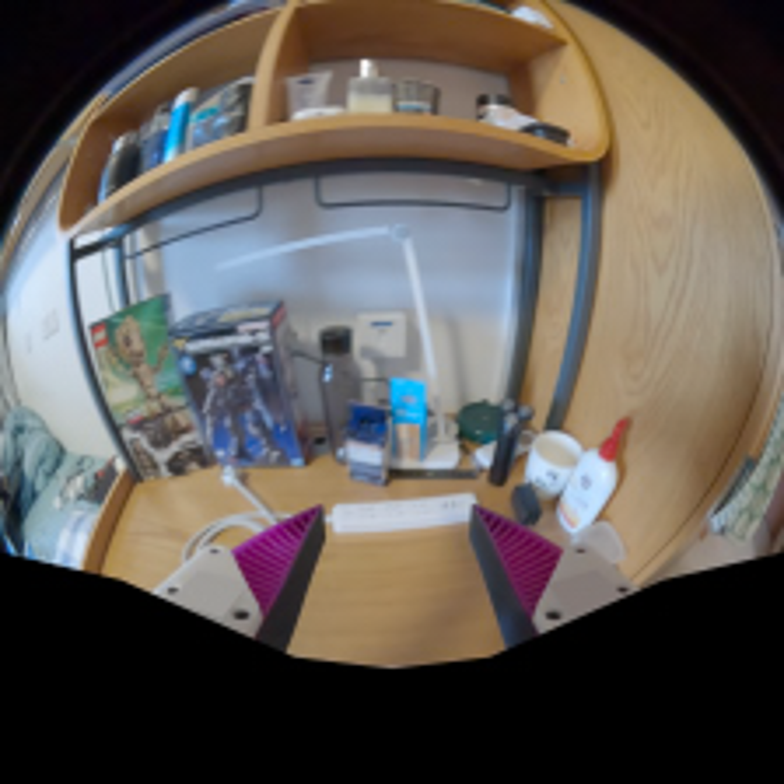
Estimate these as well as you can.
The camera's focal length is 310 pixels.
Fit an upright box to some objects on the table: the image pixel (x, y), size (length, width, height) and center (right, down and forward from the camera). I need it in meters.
white glue bottle: [593, 481]; [0.070, 0.060, 0.157]; [0.296, 0.158, 0.370] m
white power strip: [411, 512]; [0.218, 0.043, 0.028]; [0.021, 0.193, 0.448] m

